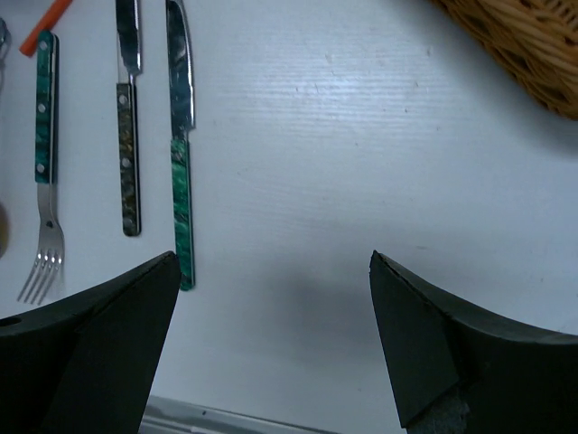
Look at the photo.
**Give me the fingertip distance to the orange chopstick located at (24, 47). I need it in inches. A rough figure will do. Just the number.**
11

**Let me know the depth of the ornate iridescent handle located at (47, 58). I need it in inches. A rough figure will do. Just the number.**
10

**Tell me whether the jaws would still fall short of the teal-handled fork located at (49, 259) once pushed 8 inches along their axis. (Y/N)**
N

**Would the gripper have to move left or right to meet the wicker tray located at (530, 35)?**
right

**Would the wicker tray located at (530, 35) remain out ahead of the end effector after it moves 1.5 inches forward? (Y/N)**
Y

**How far laterally do the gripper fingers have to travel to be aligned with the teal-handled fork located at (49, 259) (inches)? A rough figure will do.**
left 8

